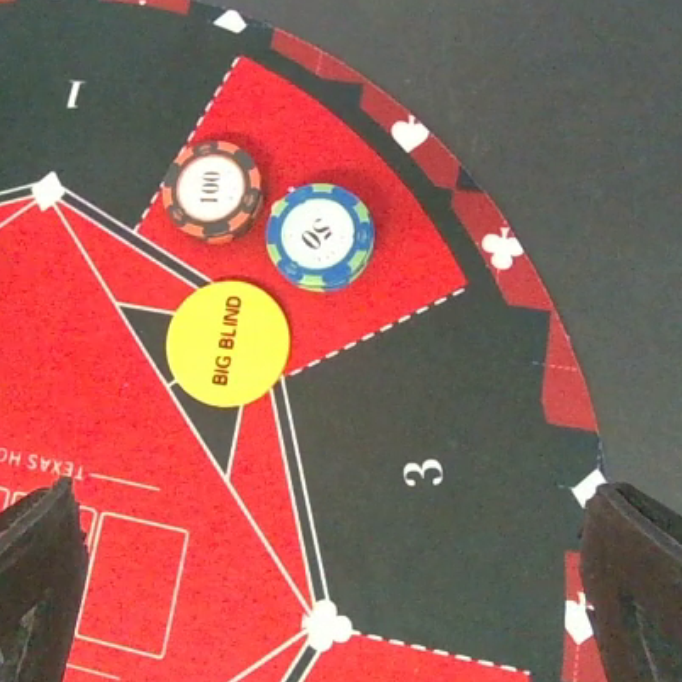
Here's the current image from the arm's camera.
The approach depth from the fingertips to the red chip at (212, 192) is about 7.1 inches.
The left/right gap between the gripper fingers and the blue chip at (319, 236) measures 0.1 inches left.
The gap from the gripper tips to the button is around 6.4 inches.
Looking down the gripper's axis, the fingertips are behind the blue chip at (319, 236) by 6.4 inches.
Centering the tool tip on the red chip at (212, 192) calls for a sideways translation of 1.8 inches left.
